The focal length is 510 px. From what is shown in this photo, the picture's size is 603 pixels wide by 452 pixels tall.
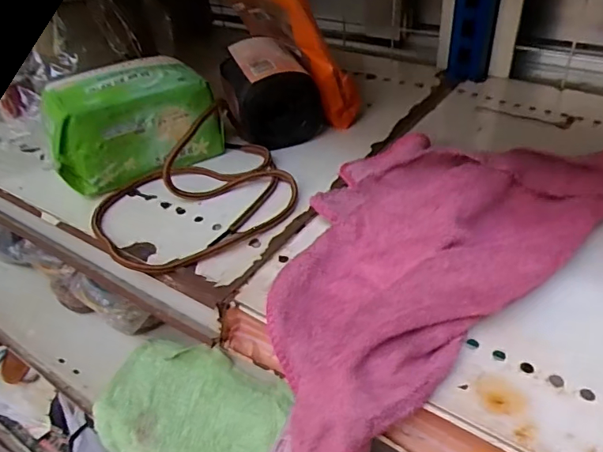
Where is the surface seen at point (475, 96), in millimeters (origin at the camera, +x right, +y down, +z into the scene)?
(155, -116, 450)

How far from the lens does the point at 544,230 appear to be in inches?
11.38

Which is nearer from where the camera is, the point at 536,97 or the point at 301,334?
the point at 301,334

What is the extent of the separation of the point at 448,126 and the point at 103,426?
471 millimetres

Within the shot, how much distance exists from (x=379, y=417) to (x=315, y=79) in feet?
0.86

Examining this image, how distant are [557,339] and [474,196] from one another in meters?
0.09

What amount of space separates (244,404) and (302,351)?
0.36 meters

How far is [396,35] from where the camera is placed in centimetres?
57.0

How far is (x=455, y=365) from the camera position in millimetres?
229

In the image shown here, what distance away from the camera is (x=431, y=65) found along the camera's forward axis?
20.16 inches

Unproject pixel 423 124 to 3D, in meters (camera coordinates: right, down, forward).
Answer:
(0.098, -0.082, 0.408)

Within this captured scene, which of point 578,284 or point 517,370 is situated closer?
point 517,370

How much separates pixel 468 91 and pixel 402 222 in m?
0.23

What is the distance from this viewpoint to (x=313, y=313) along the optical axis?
0.26 meters

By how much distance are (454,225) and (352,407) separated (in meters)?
0.11

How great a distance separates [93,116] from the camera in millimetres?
332

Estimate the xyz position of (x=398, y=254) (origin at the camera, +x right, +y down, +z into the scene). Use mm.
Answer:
(52, 15, 269)

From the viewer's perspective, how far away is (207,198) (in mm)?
353

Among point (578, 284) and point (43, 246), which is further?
point (43, 246)

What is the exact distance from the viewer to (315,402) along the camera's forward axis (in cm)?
22.9

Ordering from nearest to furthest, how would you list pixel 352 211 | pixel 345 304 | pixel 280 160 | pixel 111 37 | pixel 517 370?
1. pixel 517 370
2. pixel 345 304
3. pixel 352 211
4. pixel 280 160
5. pixel 111 37

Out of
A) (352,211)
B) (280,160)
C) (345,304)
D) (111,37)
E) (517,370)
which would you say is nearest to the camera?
(517,370)

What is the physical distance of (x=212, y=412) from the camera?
21.68 inches
